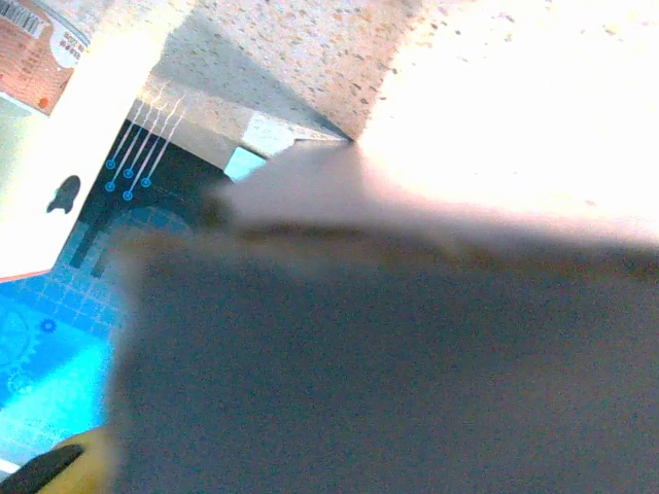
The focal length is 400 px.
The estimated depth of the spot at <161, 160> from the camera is 79 cm.
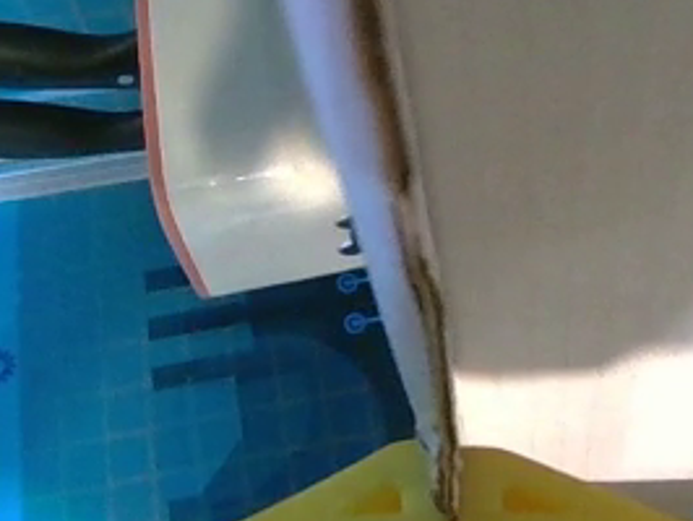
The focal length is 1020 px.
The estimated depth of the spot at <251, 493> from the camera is 83 cm.
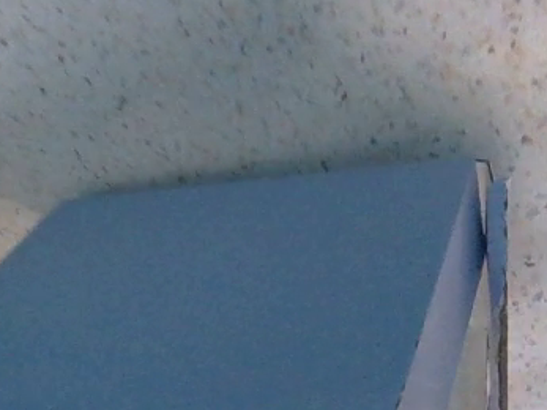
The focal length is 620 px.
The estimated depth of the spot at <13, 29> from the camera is 30 cm.
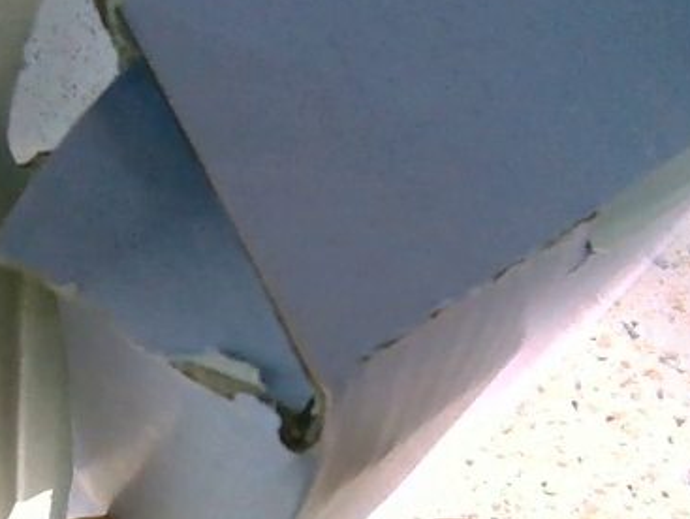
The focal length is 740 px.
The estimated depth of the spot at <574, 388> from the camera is 19 cm.
